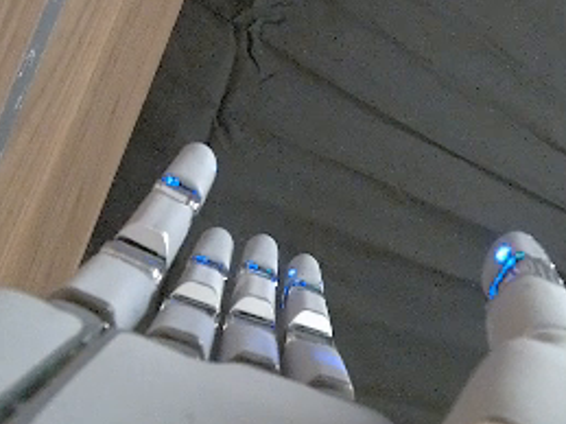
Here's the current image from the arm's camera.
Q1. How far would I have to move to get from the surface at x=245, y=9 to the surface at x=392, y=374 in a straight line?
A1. About 52.1 centimetres.

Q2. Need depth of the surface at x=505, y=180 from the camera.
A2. About 75.7 centimetres.

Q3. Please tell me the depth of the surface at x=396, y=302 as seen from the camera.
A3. About 71.0 centimetres.

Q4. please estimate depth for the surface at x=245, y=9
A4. About 67.0 centimetres.

